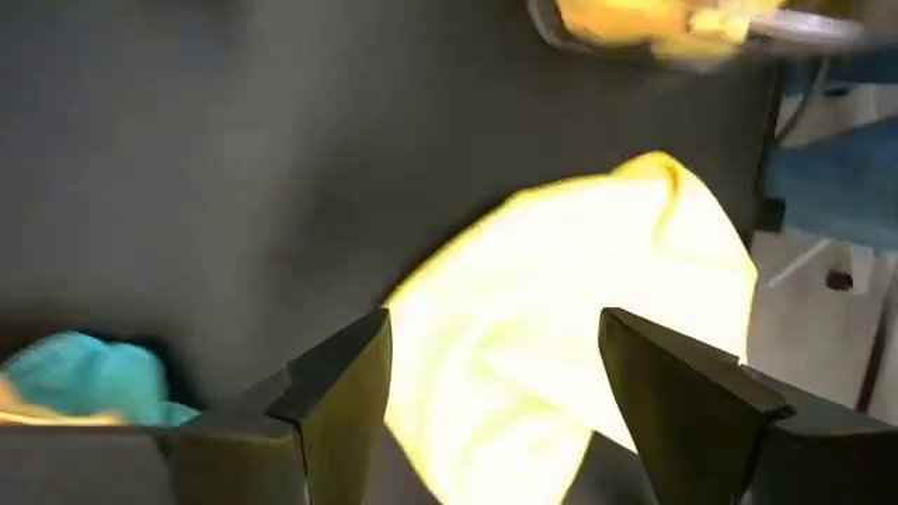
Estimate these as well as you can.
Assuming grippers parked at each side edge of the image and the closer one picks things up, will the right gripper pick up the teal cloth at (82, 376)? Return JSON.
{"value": "no"}
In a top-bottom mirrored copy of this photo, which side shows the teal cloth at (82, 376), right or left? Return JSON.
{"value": "left"}
